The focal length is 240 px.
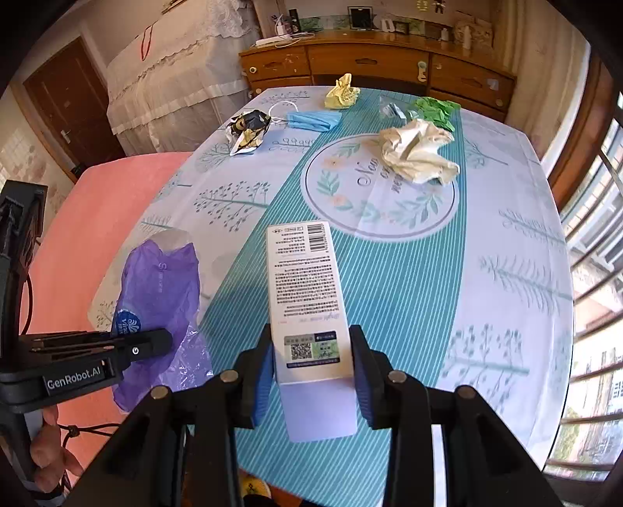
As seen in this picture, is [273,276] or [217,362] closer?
[273,276]

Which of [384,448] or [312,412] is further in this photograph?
[384,448]

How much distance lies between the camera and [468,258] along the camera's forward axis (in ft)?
0.68

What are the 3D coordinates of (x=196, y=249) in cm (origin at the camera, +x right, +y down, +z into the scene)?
(-14.2, -2.3, 26.7)

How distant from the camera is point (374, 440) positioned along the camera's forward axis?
151 mm

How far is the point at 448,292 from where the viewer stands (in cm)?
19.6

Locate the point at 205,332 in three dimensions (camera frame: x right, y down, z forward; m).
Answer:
(-0.107, 0.064, 0.215)

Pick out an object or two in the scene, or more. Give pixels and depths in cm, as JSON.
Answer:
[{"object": "yellow wad", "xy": [343, 94], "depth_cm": 34.0}, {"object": "white carton", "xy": [304, 281], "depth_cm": 11.5}, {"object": "crumpled cream paper", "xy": [419, 152], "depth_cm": 21.4}, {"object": "blue face mask", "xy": [314, 119], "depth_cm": 32.7}, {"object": "round printed emblem", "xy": [351, 203], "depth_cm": 26.0}, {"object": "tabletop", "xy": [506, 242], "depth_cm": 20.6}]

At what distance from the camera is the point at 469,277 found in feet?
0.65

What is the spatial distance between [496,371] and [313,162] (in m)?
0.33

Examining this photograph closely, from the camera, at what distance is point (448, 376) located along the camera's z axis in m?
0.16

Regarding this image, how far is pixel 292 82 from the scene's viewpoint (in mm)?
827

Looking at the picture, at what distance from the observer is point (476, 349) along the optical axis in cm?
16.7

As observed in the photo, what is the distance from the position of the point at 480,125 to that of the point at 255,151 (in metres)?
0.43

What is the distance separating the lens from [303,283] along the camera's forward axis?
0.376 feet

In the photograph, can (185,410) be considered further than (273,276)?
No

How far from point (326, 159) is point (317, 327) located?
0.867 ft

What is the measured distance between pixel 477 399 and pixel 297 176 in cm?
29.8
